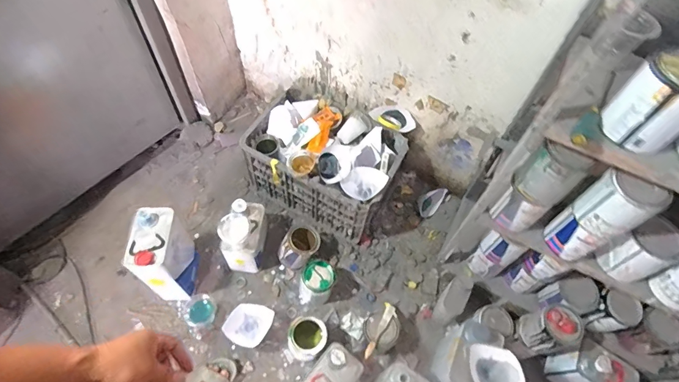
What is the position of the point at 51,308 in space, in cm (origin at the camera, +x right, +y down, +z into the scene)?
(-88.9, 36.1, 120.9)

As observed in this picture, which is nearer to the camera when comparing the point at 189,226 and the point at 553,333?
the point at 553,333

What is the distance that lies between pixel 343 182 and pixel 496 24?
57.7 centimetres

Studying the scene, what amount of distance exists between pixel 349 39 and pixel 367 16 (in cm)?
12.1

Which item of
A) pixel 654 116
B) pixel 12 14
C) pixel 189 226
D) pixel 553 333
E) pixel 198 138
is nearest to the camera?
pixel 654 116

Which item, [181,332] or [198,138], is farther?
[198,138]

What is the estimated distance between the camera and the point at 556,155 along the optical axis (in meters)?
0.728

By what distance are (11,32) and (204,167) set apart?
715mm

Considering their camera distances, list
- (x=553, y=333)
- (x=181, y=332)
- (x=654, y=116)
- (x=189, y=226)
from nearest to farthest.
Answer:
(x=654, y=116) → (x=553, y=333) → (x=181, y=332) → (x=189, y=226)

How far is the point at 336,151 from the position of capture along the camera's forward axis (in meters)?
1.232

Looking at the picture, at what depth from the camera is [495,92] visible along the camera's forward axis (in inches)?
42.82

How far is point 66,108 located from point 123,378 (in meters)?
0.965

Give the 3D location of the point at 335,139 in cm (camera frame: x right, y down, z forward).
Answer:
(-1.3, -16.8, 127.8)

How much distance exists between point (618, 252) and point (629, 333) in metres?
0.417

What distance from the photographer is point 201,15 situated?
1.283 meters

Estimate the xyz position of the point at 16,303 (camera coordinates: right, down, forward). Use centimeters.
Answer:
(-100.9, 35.3, 122.7)

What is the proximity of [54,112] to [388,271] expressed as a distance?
1.118 m

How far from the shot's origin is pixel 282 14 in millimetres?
1355

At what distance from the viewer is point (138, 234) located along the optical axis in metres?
1.024

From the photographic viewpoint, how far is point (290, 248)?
124.7 centimetres

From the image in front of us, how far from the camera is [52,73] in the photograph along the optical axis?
1.016 metres

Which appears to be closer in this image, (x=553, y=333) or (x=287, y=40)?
(x=553, y=333)

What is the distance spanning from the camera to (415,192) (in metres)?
1.523
